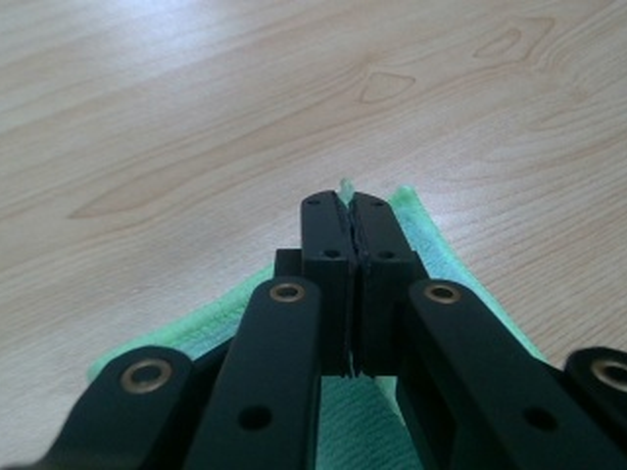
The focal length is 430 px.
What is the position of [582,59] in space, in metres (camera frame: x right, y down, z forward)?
(0.139, -0.091, 0.218)

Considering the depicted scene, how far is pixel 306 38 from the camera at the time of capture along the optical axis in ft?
0.662

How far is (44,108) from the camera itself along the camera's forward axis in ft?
0.553

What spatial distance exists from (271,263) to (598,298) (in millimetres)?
126

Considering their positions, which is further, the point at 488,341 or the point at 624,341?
the point at 624,341

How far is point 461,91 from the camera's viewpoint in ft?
0.653

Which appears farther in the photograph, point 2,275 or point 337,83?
point 337,83

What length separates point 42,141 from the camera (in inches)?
6.39

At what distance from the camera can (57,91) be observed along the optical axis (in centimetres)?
17.3

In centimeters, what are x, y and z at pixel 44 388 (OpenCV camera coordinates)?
(-8.1, 4.7, 12.7)

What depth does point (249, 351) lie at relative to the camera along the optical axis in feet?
0.201

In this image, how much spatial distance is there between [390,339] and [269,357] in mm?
34

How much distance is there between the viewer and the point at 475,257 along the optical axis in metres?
0.163

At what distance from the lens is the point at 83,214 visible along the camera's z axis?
15.2 cm

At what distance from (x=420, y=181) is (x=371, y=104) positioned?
0.042 m

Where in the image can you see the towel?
(432, 239)

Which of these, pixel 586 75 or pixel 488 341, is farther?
pixel 586 75

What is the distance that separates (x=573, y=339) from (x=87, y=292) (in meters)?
0.171
